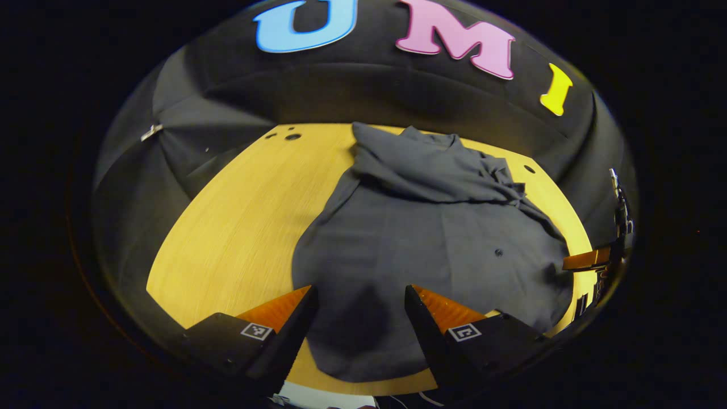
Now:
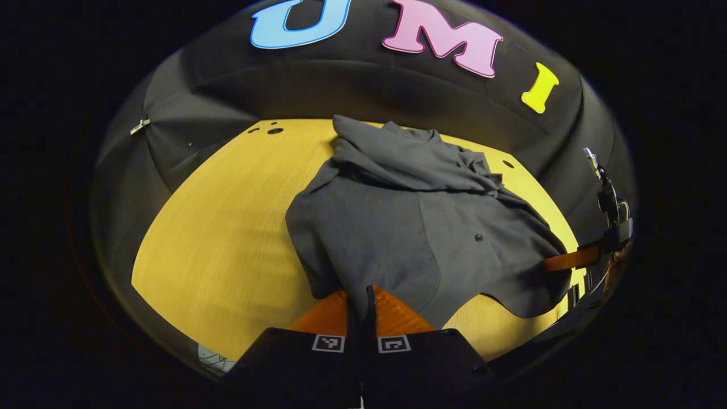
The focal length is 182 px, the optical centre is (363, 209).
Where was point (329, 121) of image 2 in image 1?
[348, 127]
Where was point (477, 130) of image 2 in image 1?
[497, 134]
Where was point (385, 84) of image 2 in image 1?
[404, 87]
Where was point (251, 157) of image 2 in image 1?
[270, 164]
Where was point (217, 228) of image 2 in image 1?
[237, 238]
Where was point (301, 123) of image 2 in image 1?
[319, 128]
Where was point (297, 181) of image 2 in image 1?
[317, 191]
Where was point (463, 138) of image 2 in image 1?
[484, 142]
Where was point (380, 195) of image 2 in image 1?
[401, 207]
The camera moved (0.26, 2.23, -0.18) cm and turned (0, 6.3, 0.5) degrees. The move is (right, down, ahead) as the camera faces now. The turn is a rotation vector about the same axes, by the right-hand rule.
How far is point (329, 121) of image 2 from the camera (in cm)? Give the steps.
Same point in image 1: (348, 127)
Lens distortion: too large to triangulate
Depth by eye ≈ 54.8 cm
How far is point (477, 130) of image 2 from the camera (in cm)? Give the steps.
Same point in image 1: (497, 134)
Lens distortion: too large to triangulate
Depth by eye ≈ 52.4 cm
